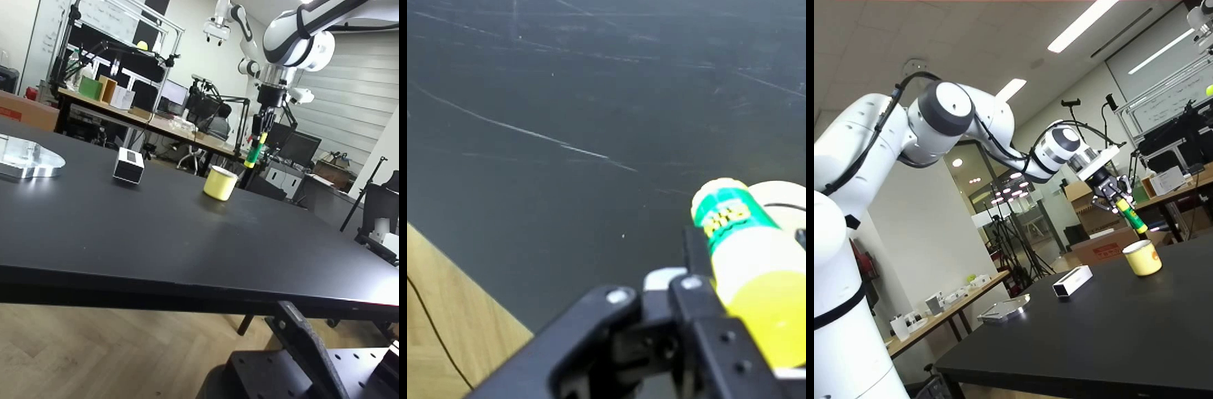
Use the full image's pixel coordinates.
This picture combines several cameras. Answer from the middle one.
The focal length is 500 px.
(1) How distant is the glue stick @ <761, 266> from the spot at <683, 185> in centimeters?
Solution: 24.8 centimeters
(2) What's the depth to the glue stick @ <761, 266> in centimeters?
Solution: 12.5 centimeters
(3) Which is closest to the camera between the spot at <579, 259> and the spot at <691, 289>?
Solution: The spot at <691, 289>
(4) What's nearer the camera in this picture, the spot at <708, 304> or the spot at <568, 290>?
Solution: The spot at <708, 304>
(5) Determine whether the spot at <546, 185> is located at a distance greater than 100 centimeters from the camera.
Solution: No
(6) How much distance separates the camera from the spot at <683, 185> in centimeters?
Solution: 37.1 centimeters
